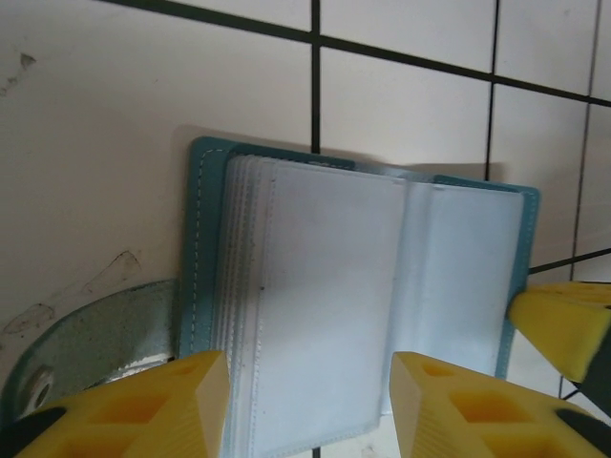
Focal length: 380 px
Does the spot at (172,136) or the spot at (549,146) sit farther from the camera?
the spot at (549,146)
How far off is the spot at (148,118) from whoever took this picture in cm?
10.1 centimeters
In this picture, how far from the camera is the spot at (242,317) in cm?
11.2 centimeters
